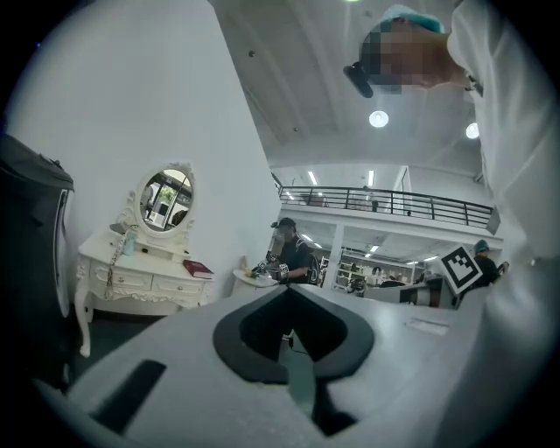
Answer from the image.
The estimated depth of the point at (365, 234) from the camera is 4.3 metres.
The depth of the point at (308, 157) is 5.4 metres.
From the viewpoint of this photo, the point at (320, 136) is 4.8 metres away.
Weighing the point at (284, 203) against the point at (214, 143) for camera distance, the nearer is the point at (214, 143).
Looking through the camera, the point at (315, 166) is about 5.6 metres away.
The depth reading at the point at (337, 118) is 3.8 metres.
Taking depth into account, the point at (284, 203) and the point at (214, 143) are 4.0 metres apart.
